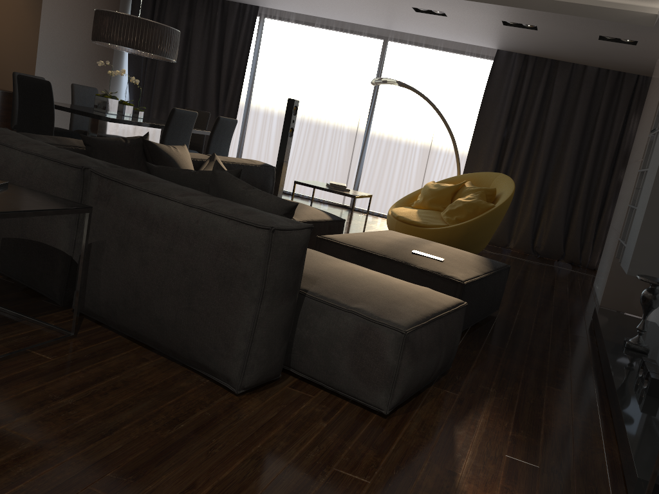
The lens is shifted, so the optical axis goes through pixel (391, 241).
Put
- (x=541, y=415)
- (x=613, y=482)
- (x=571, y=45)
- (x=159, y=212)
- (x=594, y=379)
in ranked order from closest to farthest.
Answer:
(x=613, y=482) < (x=159, y=212) < (x=541, y=415) < (x=594, y=379) < (x=571, y=45)

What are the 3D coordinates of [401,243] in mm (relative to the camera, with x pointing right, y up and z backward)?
(67, -14, -3769)

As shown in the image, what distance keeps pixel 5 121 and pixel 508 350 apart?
7078mm

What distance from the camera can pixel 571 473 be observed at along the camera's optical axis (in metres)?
2.15

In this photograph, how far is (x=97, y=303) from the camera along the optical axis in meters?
2.46

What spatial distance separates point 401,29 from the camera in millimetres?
7270

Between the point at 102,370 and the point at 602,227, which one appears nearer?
the point at 102,370

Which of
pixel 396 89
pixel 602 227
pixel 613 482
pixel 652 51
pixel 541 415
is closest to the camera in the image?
pixel 613 482

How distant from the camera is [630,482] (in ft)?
6.84

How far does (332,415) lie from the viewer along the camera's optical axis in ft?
7.19

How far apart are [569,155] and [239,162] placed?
444cm

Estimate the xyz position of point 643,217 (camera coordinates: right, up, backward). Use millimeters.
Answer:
(1831, 176, -4111)

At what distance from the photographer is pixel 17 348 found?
7.13 ft

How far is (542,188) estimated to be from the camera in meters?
7.49

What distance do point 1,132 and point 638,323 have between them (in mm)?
4407

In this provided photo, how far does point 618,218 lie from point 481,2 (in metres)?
2.49

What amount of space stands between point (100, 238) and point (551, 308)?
11.7 ft

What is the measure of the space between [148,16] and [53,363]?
25.1 ft

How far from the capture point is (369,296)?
2.43 meters

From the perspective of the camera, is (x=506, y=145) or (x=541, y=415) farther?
(x=506, y=145)

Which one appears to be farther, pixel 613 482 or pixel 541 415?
pixel 541 415

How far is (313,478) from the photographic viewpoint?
177 centimetres

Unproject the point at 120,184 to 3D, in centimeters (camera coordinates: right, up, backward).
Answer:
(-116, 24, -241)
